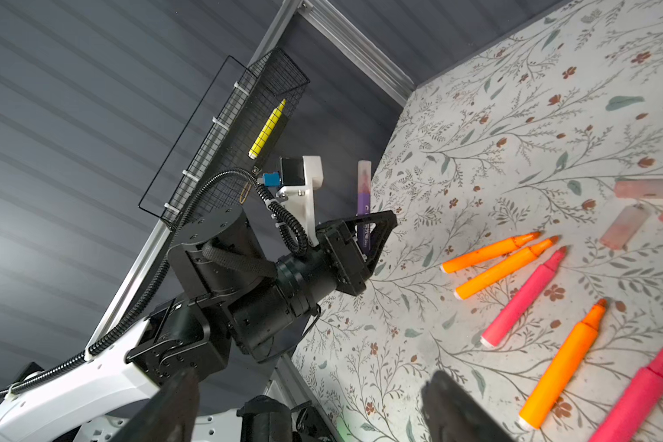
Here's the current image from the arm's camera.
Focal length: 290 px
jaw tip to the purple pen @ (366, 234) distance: 0.236m
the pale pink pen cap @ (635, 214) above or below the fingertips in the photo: above
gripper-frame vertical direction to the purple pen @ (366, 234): down
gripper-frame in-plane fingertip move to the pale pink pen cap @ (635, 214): right 0.283m, then down 0.022m
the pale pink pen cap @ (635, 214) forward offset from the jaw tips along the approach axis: 0.163m
